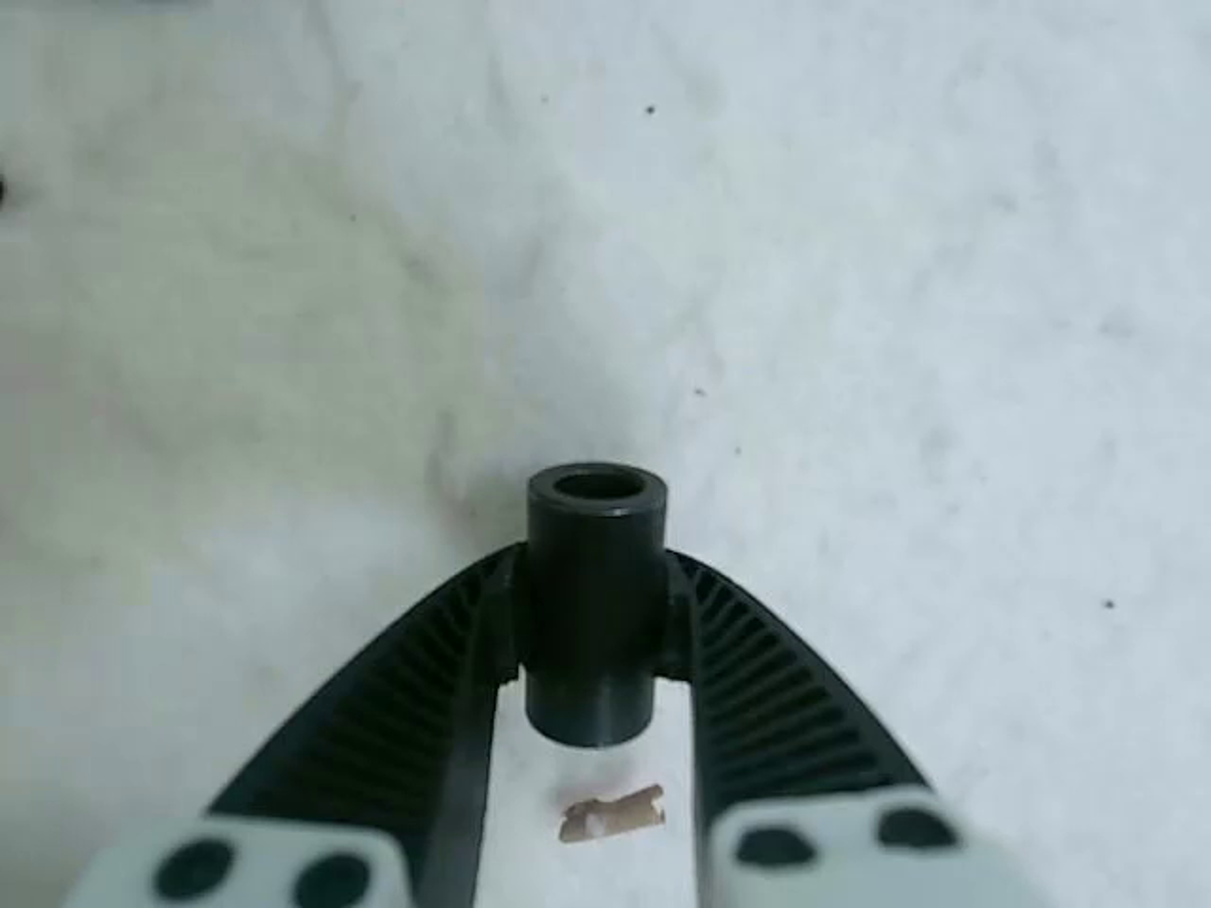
Q: Let me know the length of the black sleeve at (596, 589). Use centimetres.
A: About 4.1 cm, I think.
Q: How much jaw opening does the black sleeve at (596, 589) require, in centimetres?
A: Maybe 2.1 cm.
Q: camera to the black sleeve at (596, 589) distance pls
Use centimetres.
A: Roughly 11.3 cm.
